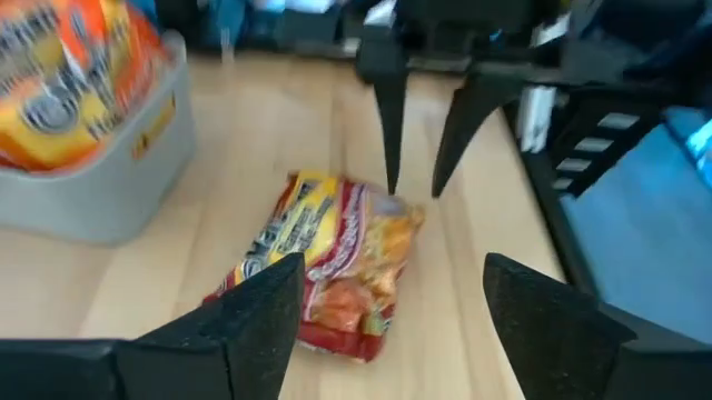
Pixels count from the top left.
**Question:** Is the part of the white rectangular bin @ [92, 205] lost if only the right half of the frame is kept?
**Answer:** yes

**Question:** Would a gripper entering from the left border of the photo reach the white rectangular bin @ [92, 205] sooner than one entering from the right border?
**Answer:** yes

